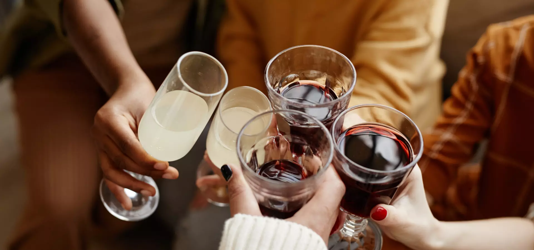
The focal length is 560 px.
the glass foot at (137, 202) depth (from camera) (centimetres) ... 67.0
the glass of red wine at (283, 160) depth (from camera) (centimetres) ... 48.1
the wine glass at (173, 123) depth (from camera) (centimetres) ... 49.8
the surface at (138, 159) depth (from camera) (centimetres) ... 54.1
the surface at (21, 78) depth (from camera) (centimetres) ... 78.2
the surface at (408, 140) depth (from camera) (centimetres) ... 47.2
